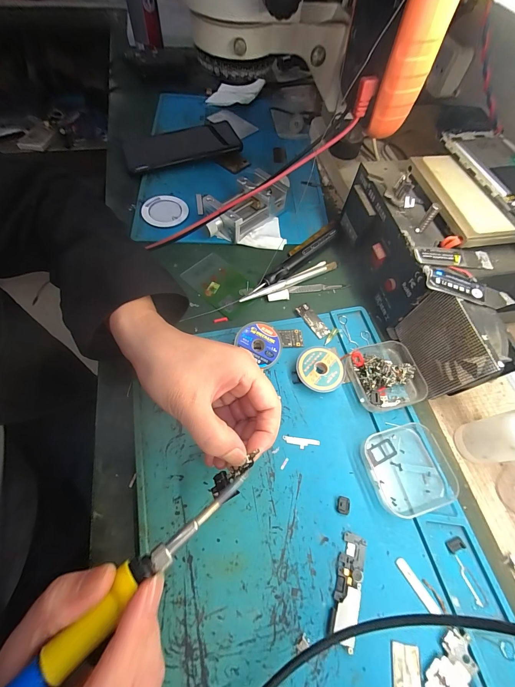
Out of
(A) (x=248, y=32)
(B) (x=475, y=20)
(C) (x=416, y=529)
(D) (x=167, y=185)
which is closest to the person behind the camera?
(C) (x=416, y=529)

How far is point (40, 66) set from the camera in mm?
891

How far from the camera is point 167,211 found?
1.210 ft

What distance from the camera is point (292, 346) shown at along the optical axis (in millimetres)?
292

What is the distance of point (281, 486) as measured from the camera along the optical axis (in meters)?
0.234

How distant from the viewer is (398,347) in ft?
0.938

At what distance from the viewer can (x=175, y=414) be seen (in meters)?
0.193

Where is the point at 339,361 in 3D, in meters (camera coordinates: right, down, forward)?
(0.078, 0.017, 0.276)

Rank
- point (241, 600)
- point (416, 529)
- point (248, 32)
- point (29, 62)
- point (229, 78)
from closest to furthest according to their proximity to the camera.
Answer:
point (241, 600) < point (416, 529) < point (248, 32) < point (229, 78) < point (29, 62)

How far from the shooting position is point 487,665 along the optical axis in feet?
0.620

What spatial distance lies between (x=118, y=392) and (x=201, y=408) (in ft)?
0.367

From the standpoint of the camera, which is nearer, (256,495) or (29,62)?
(256,495)

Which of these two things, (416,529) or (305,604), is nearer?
(305,604)

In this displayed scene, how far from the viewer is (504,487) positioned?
0.249 metres

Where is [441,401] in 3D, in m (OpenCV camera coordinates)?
(0.180, 0.057, 0.282)

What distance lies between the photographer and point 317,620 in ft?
0.646

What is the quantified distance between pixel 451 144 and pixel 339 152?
0.171 metres

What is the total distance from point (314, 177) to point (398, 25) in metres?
0.254

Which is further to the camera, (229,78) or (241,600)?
(229,78)

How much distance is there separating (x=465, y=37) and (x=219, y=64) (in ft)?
1.432

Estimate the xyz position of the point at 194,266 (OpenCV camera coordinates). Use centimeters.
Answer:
(-7.3, -9.0, 33.5)

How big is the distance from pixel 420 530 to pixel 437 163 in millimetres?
331

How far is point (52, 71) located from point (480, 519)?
1.449m
